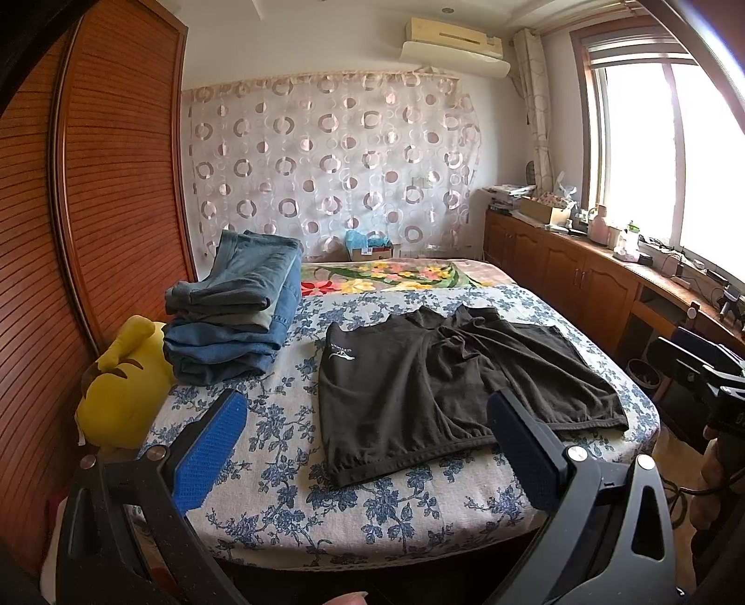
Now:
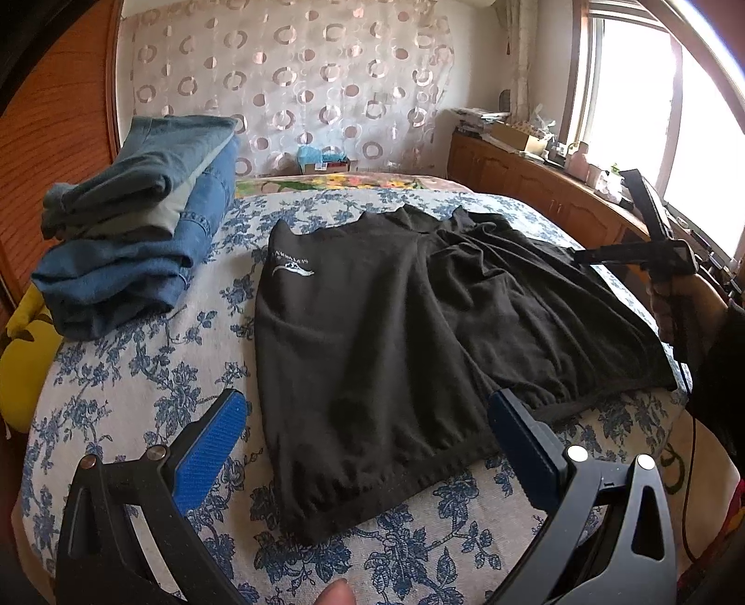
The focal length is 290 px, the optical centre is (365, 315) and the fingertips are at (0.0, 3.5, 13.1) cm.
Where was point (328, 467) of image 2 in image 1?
[352, 451]
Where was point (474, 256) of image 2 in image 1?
[458, 346]
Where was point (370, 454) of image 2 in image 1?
[374, 447]
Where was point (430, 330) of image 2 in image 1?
[418, 392]
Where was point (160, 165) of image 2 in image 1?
[262, 289]
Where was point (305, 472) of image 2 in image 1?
[341, 452]
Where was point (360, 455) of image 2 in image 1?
[368, 447]
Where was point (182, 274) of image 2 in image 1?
[273, 354]
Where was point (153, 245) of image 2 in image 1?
[256, 335]
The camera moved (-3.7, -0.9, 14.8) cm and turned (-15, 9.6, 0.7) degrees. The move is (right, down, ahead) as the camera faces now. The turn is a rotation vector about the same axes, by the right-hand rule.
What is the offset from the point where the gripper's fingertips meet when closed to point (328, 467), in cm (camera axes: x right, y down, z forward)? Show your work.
In image 1: (352, 451)
Lens distortion: large, but it mostly cancels out here
Without the rotation = (352, 451) rotated by (15, -9.6, -0.7) degrees = (306, 369)
Disparity in y = 369 - 467 = -98 px
Pixels from centre = 369 - 315 = 54 px
Depth = (focal length * move down - pixels from centre * move ahead) / disparity = (290 * (-0.9) - 54 * 14.8) / (-98) = (-261 - 799.2) / (-98) = -1060.2 / (-98) = 10.8 cm
Right of the camera ≈ -1.5 cm
Down from the camera ≈ 6.4 cm
From the fingertips = (right, down, depth) - fingertips = (-1.5, 6.4, 10.8) - (0.0, 3.5, 13.1) = (-1.5, 2.9, -2.3) cm
Between the fingers? no
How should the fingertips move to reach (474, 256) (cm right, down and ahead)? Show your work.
In image 1: (458, 346)
Lens distortion: small
Without the rotation = (458, 346) rotated by (15, -9.6, -0.7) degrees = (407, 269)
Disparity in x = 407 - 474 = -67 px
Pixels from centre = 407 - 365 = 42 px
Depth = (focal length * move right - pixels from centre * move ahead) / disparity = (290 * (-3.7) - 42 * 14.8) / (-67) = (-1073 - 621.6) / (-67) = -1694.6 / (-67) = 25.3 cm
Right of the camera ≈ 10.1 cm
Down from the camera ≈ -5.5 cm
From the fingertips = (right, down, depth) - fingertips = (10.1, -5.5, 25.3) - (0.0, 3.5, 13.1) = (10.1, -9.0, 12.2) cm
Between the fingers? no
